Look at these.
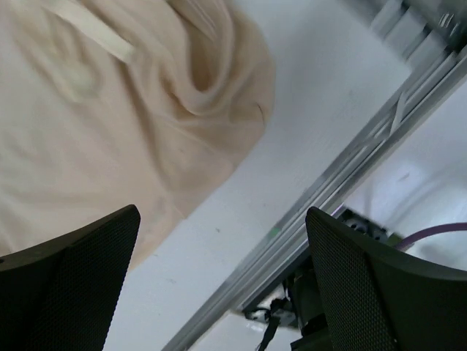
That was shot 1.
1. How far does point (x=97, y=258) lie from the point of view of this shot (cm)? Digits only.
10.4
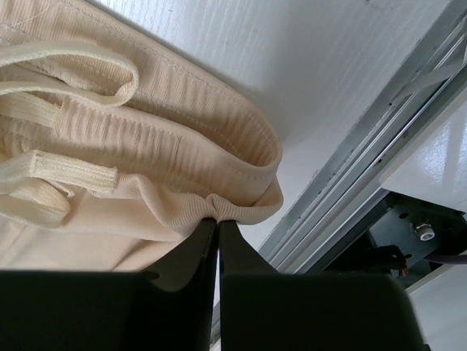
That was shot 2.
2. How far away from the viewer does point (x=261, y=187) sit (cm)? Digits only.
15.7
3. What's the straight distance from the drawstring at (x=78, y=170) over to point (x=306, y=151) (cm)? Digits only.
12.3
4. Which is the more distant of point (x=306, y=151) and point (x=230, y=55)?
point (x=306, y=151)
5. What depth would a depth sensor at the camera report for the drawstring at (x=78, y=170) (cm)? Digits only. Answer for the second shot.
15.5
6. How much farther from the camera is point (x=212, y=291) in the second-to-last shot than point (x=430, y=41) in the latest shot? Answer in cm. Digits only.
19.1
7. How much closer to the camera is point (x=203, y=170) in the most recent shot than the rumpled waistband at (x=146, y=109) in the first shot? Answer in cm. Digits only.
5.7
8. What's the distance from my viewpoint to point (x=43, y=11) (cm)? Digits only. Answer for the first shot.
17.8
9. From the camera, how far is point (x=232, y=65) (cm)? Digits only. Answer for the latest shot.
15.0
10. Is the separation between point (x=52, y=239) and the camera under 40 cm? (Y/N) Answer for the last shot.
Y
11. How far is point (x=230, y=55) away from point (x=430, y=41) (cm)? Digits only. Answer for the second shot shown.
10.1
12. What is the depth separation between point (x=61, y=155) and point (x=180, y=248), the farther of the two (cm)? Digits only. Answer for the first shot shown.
7.1
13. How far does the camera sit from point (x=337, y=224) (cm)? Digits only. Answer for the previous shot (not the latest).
11.6
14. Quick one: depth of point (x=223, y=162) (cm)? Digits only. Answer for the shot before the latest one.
25.1
